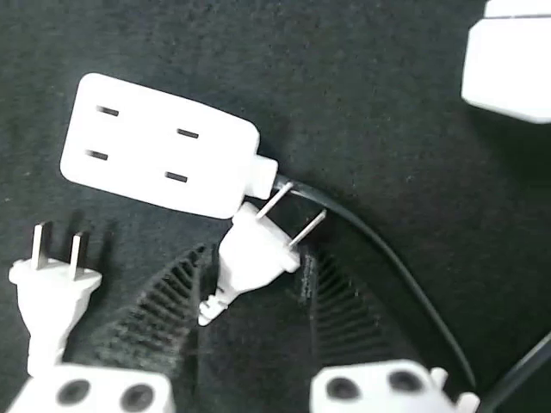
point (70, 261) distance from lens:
0.126 m
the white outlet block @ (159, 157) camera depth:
0.103 m
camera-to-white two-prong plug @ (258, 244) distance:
0.112 m
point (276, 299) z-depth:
0.119 m
